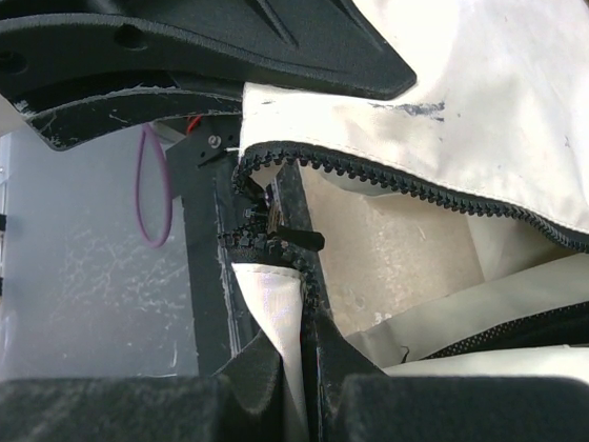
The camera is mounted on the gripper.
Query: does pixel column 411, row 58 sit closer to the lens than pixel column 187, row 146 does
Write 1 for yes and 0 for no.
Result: 1
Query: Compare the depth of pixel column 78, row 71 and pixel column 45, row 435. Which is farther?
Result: Between pixel column 78, row 71 and pixel column 45, row 435, the greater distance from the camera belongs to pixel column 78, row 71.
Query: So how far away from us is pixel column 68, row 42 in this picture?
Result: From where the picture was taken, pixel column 68, row 42 is about 127 mm away.
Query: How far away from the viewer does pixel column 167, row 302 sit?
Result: In this image, the depth of pixel column 167, row 302 is roughly 477 mm.
